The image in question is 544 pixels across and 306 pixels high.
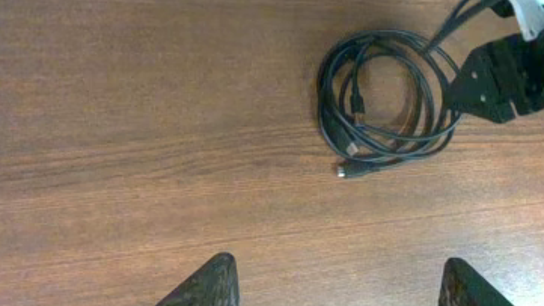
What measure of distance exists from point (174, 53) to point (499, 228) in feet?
1.274

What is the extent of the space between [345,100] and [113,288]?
0.272m

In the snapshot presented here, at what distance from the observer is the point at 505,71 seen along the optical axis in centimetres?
36.3

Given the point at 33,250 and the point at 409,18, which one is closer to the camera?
the point at 33,250

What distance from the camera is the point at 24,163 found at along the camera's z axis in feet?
1.440

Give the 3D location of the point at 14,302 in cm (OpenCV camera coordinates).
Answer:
(-19.5, 11.3, 42.2)

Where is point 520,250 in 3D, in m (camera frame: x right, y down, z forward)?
(0.275, 0.110, 0.517)

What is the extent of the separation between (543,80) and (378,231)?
0.712 feet

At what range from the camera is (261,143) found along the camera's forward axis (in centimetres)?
48.1

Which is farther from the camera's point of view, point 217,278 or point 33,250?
point 33,250

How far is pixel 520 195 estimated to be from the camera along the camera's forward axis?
52.9 centimetres

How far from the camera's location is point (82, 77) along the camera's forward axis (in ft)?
1.509

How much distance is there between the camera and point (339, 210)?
1.591ft

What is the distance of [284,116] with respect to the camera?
0.490m

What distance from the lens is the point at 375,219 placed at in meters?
0.491

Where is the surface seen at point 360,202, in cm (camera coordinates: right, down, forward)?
(9.0, 5.0, 49.0)

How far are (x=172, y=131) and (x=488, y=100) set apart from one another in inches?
11.11

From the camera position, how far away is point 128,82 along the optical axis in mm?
467

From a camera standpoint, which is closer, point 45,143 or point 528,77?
point 528,77

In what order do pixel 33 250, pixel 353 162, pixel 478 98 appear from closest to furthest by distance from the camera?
1. pixel 478 98
2. pixel 33 250
3. pixel 353 162

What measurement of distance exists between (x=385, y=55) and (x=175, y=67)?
222 mm

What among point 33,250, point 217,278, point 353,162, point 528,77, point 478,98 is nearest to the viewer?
point 217,278

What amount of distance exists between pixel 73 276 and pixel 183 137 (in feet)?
0.464
